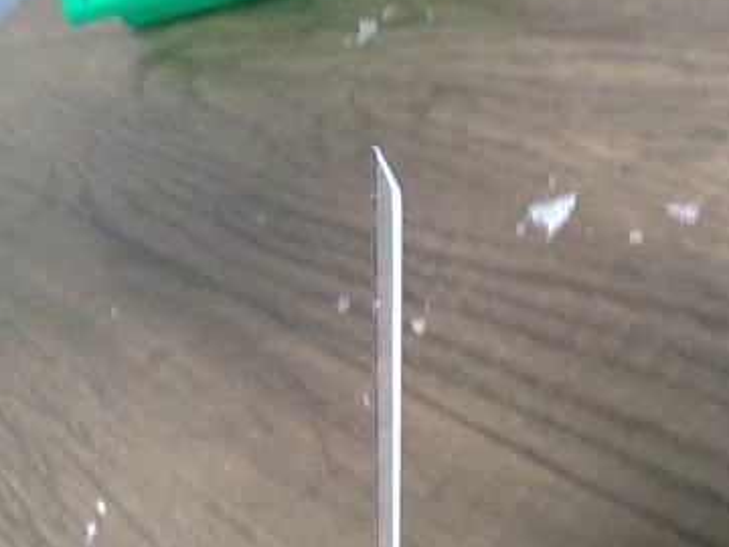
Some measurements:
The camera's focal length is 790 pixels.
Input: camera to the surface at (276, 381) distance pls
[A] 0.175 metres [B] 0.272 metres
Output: [B] 0.272 metres
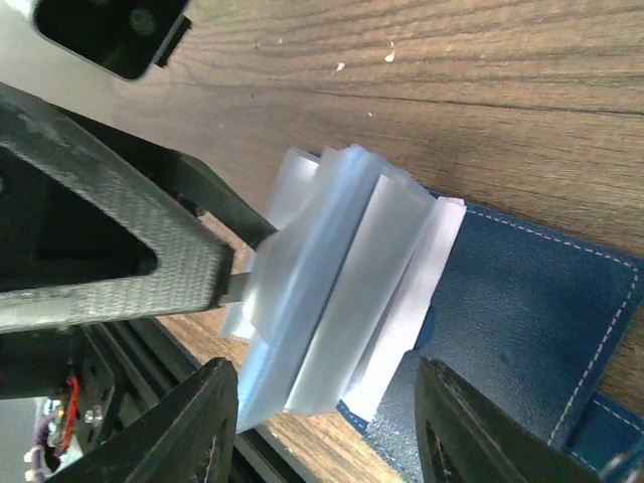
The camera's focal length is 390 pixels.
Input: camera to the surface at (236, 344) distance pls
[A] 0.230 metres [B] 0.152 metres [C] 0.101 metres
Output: [A] 0.230 metres
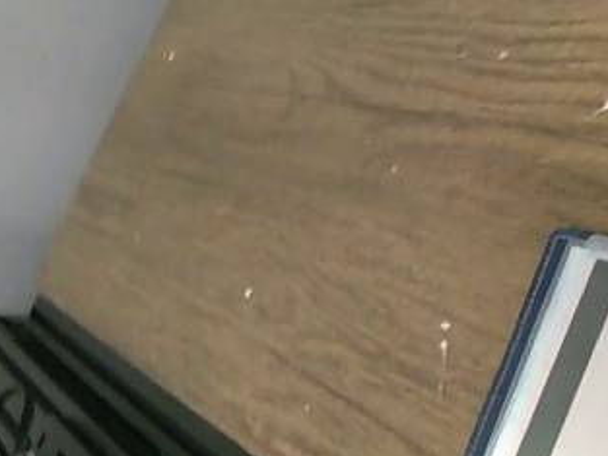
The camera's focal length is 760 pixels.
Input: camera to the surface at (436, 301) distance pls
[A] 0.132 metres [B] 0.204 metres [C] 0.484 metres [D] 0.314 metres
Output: [D] 0.314 metres
